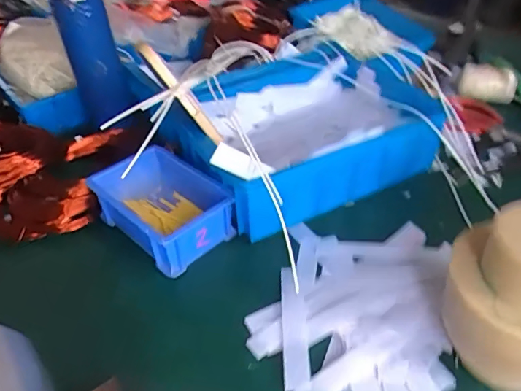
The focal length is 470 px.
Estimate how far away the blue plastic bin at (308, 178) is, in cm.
55.7
